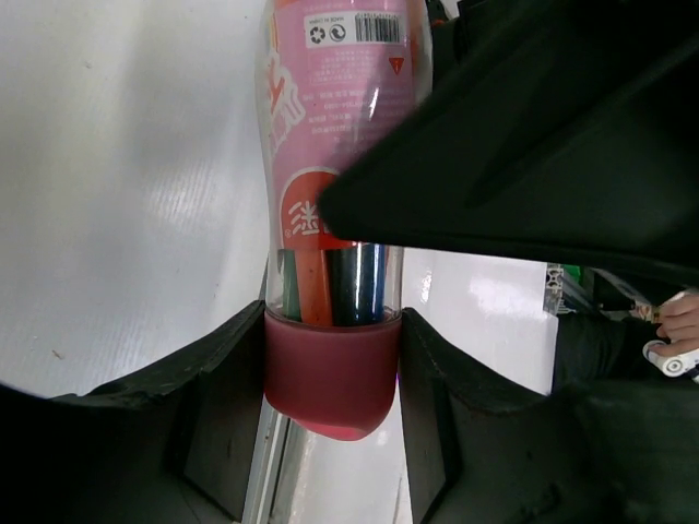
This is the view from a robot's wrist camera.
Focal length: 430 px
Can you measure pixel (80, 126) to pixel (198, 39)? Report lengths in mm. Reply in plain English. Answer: Between pixel (80, 126) and pixel (198, 39), the distance is 92 mm.
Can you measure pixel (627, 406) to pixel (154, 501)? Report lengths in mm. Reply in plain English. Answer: Between pixel (627, 406) and pixel (154, 501), the distance is 68 mm.
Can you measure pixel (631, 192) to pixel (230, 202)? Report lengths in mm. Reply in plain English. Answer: Between pixel (631, 192) and pixel (230, 202), the distance is 235 mm.
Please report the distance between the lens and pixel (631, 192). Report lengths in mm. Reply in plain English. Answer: From the lens, pixel (631, 192) is about 86 mm away.
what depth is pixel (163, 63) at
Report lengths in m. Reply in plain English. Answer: In camera coordinates, pixel (163, 63) has a depth of 0.24 m.
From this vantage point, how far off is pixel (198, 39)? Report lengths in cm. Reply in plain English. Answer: In camera coordinates, pixel (198, 39) has a depth of 26 cm.
